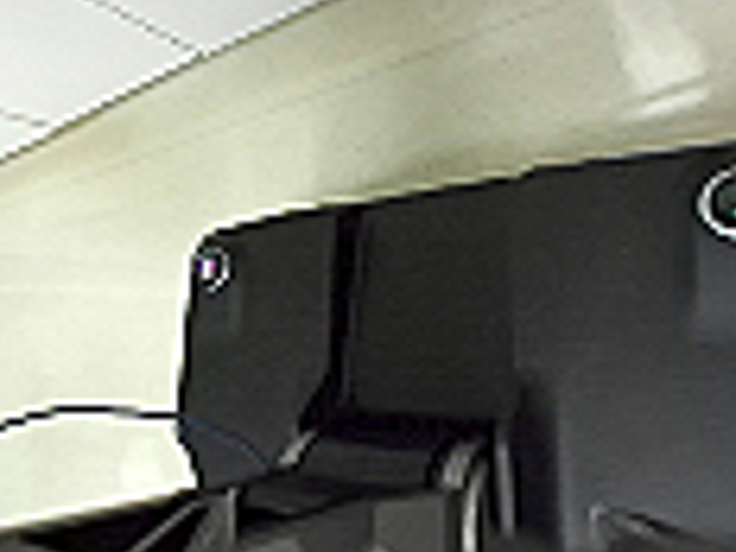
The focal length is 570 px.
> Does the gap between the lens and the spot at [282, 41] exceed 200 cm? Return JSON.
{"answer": false}
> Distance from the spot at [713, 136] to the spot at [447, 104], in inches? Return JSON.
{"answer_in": 13.7}
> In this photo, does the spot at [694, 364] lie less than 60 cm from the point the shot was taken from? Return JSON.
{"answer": true}
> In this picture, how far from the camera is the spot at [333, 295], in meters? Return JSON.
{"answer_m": 0.620}
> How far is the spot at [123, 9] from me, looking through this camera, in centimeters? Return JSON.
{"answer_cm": 86.3}
